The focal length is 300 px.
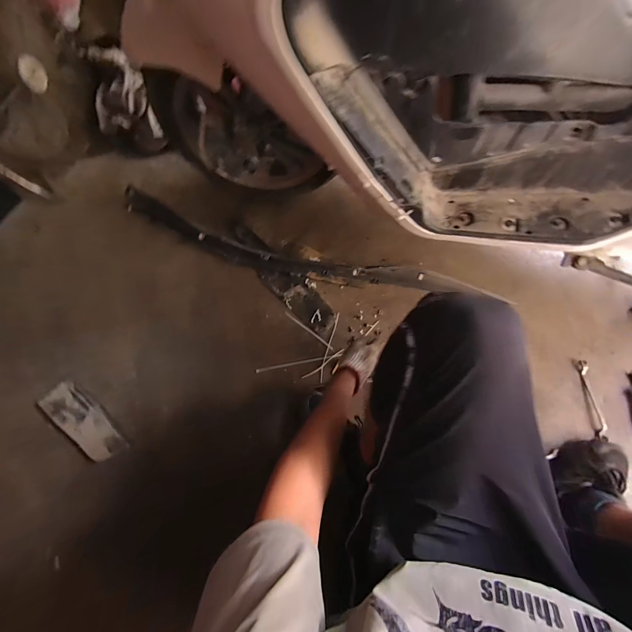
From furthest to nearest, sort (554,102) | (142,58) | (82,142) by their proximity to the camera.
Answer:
(82,142) → (142,58) → (554,102)

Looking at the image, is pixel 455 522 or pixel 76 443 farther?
pixel 76 443

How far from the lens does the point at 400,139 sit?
50.1 cm

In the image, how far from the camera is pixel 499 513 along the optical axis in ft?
1.07

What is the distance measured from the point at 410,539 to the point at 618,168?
668 mm

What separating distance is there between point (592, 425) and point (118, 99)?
1620 millimetres

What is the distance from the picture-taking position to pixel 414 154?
52.3 cm

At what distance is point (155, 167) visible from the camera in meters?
1.04

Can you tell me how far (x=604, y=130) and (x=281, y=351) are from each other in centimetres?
73.2

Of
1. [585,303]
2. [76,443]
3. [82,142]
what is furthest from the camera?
[82,142]

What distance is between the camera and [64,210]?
0.91 m

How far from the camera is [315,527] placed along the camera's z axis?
0.37m

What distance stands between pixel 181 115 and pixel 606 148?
82.9cm

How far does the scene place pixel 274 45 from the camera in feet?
1.07

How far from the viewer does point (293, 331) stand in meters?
0.79

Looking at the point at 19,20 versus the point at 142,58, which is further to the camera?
the point at 19,20

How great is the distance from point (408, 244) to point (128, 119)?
98.3cm

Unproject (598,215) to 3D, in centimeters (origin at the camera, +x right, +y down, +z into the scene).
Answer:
(49.7, -17.7, 52.3)

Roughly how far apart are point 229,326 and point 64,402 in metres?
0.41

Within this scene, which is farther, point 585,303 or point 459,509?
point 585,303

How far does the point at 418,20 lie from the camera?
1.153 ft

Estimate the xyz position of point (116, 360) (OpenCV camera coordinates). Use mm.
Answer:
(-520, 116, 774)

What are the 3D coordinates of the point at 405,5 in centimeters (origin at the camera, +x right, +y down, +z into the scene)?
(10.3, -35.8, 34.2)
